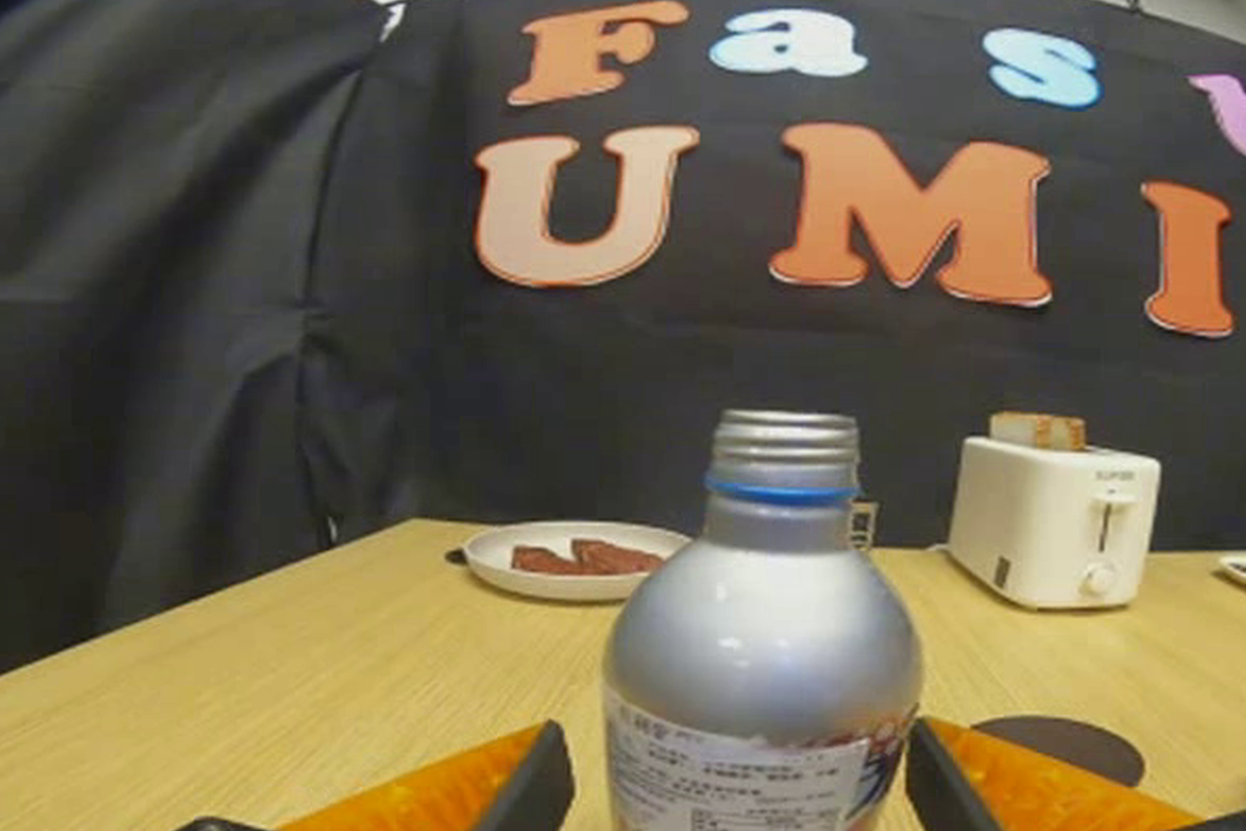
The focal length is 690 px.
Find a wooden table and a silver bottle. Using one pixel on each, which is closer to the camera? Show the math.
Wooden table: pixel (237, 699), depth: about 30.7 cm
Silver bottle: pixel (760, 699), depth: about 11.7 cm
Compare the depths: 11.7 < 30.7
Answer: silver bottle
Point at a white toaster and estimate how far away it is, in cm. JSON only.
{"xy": [1050, 522], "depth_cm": 51.3}
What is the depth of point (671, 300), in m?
0.860
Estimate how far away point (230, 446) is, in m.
0.776
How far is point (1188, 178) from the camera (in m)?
0.706
